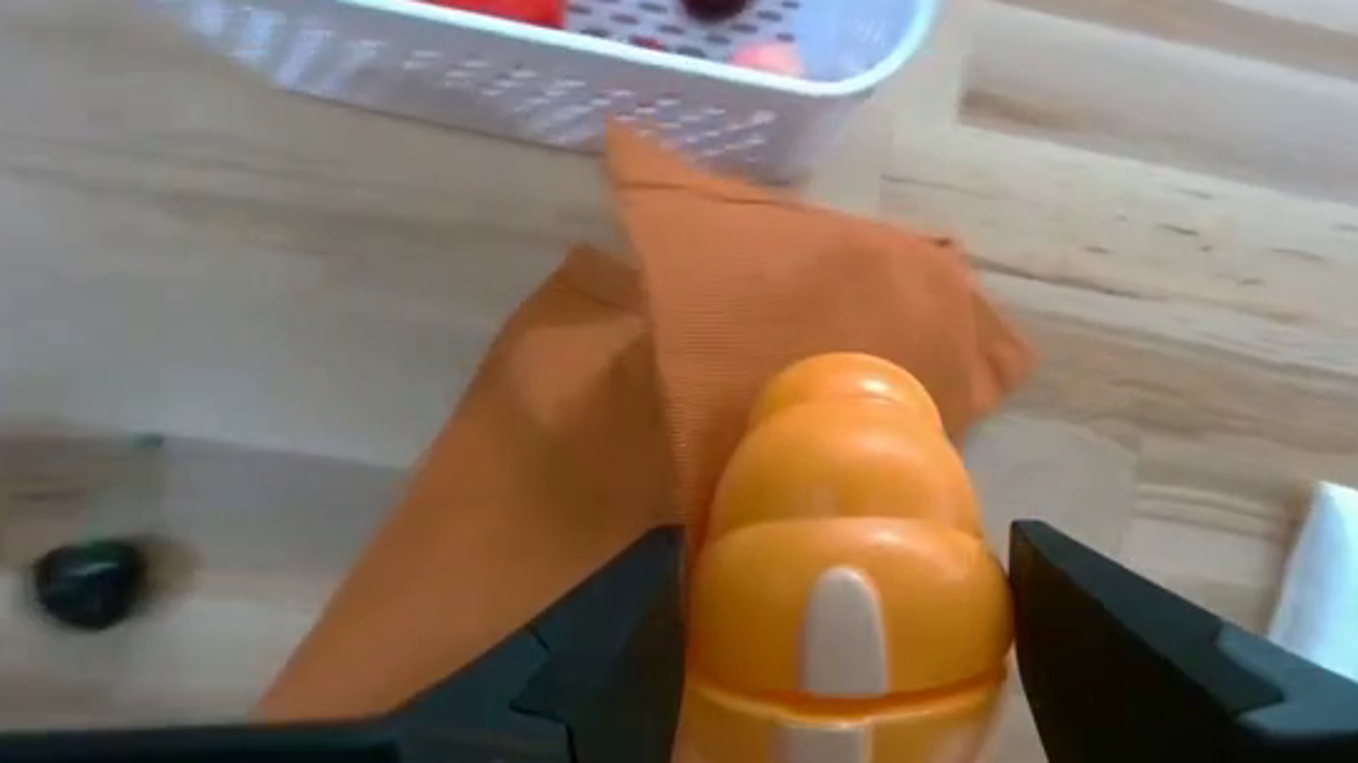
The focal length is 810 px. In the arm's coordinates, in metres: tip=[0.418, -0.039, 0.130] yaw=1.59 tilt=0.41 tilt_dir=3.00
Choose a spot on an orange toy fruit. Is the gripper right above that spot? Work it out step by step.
Orange toy fruit: at (840, 597)
Going straight down, the gripper lands at: (861, 556)
Offset right in the image ≈ -0.006 m
Offset up in the image ≈ -0.002 m
Image right, in the arm's axes = (cos(yaw), sin(yaw)) = (cos(1.59), sin(1.59)) = (-0.019, 1.000)
Image up, in the arm's axes = (-sin(yaw), cos(yaw)) = (-1.000, -0.019)
Move = offset right × image right + offset up × image up = -0.006 × (-0.019, 1.000) + (-0.002) × (-1.000, -0.019) = (0.002, -0.006) m
Goal = tip + move = (0.418, -0.039) + (0.002, -0.006) = (0.420, -0.045) m
Length of the move = √(0.002² + (-0.006)²) = 0.006 m
Lined up (within 0.02 m)? 0.006 < 0.02, so yes
